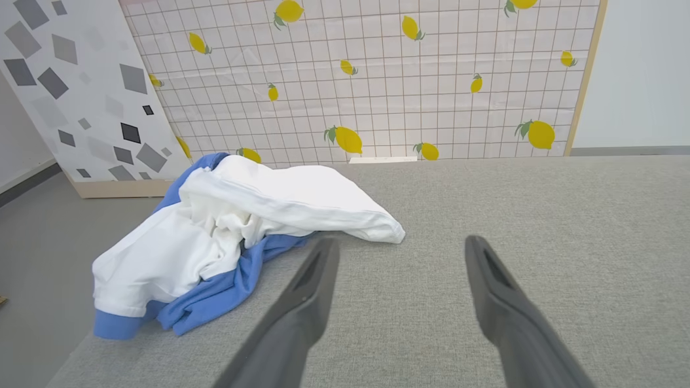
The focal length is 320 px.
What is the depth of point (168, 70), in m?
0.91
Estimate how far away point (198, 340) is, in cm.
26.7
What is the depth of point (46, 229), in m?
1.10
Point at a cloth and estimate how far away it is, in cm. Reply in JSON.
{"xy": [243, 201], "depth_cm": 28.5}
